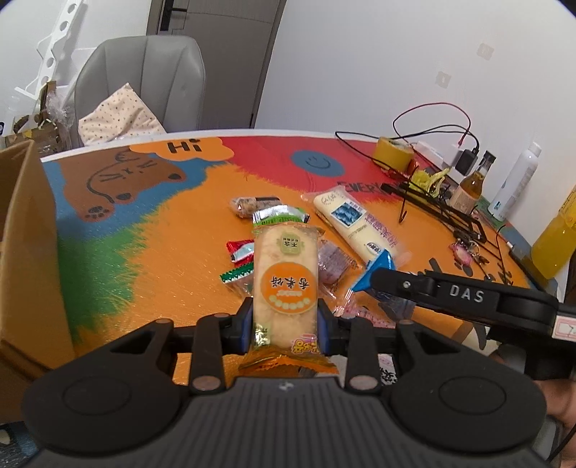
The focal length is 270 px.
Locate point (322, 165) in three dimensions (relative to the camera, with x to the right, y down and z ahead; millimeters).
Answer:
(63, -130, 443)

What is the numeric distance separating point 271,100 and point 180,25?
847 mm

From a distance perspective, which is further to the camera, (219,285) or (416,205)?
(416,205)

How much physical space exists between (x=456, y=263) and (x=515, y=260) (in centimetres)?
24.3

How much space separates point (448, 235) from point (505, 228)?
1.123 ft

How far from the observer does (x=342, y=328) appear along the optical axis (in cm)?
10.7

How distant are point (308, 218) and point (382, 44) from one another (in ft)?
3.417

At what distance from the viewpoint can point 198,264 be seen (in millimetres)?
234

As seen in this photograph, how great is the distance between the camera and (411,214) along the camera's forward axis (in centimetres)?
40.3

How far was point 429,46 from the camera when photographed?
67.3 cm

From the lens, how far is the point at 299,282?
14.0 cm

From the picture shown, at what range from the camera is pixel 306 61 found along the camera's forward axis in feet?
4.228

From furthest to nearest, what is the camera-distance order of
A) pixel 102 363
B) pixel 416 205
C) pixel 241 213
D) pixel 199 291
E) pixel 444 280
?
pixel 416 205, pixel 241 213, pixel 199 291, pixel 444 280, pixel 102 363

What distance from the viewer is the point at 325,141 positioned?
1.758 feet

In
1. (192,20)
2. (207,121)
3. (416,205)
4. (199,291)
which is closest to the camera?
(199,291)

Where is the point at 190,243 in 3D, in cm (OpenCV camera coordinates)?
(-9.2, 0.3, 24.9)

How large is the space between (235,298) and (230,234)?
78mm

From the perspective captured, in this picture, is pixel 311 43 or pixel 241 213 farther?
pixel 311 43

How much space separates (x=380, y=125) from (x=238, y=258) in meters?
0.988

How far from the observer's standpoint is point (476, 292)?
106 mm

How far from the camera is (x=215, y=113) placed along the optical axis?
1.783 m

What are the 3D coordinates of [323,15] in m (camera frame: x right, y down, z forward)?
(0.209, -1.237, 1.072)

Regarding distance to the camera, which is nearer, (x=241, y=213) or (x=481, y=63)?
(x=241, y=213)
